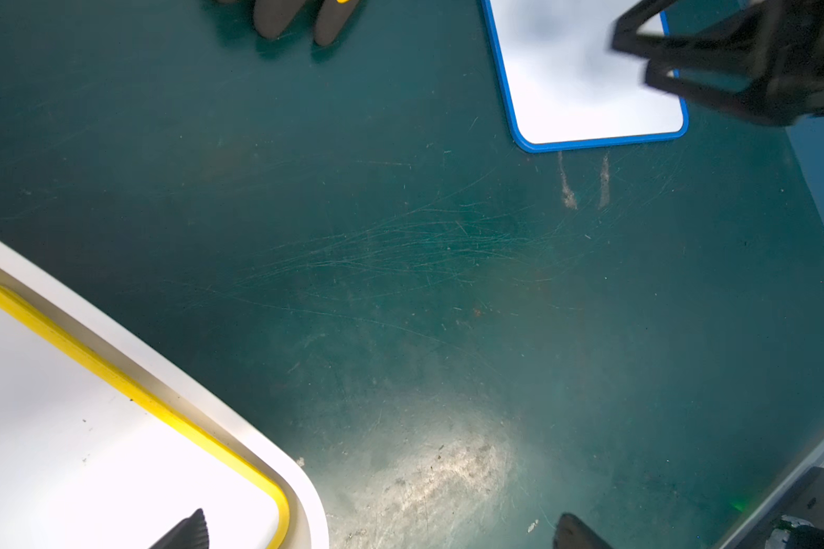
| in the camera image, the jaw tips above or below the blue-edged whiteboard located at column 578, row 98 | below |
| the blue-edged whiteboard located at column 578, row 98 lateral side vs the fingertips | right |
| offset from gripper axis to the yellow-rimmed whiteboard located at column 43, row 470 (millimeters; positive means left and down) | +181, +69 |
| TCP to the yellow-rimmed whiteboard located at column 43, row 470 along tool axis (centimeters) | 7.1 |
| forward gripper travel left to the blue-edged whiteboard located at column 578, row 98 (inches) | 11.8 |
